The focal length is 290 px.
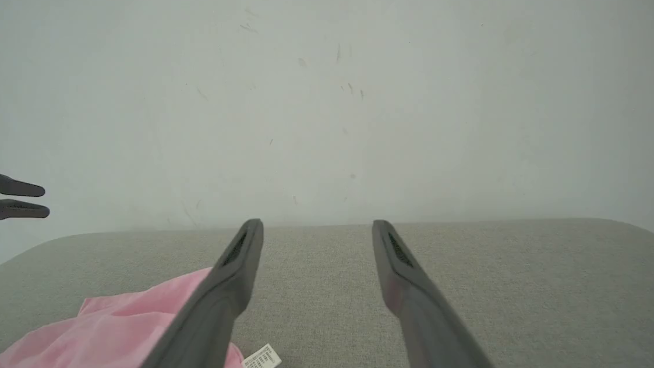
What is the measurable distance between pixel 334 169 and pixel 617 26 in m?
0.487

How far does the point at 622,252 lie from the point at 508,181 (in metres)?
0.208

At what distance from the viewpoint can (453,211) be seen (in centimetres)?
57.0

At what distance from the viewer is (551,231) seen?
0.408 metres

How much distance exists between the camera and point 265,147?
56.5cm

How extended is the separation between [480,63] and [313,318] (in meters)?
0.450

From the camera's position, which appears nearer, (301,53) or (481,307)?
(481,307)

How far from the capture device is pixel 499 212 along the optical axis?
0.559 m

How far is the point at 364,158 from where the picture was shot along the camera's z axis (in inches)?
21.62

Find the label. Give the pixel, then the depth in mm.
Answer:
(262, 364), 214 mm

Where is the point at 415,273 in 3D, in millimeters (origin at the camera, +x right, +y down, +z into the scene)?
(25, 26, 82)

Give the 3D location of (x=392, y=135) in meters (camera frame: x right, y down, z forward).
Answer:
(0.118, -0.086, 0.526)

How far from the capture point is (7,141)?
0.641 metres

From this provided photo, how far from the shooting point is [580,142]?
0.490 meters

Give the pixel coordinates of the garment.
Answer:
[93,344]

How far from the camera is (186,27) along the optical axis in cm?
49.0

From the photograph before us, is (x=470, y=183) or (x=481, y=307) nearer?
(x=481, y=307)

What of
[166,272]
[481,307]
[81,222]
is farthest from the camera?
[81,222]

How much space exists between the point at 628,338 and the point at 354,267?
251 mm
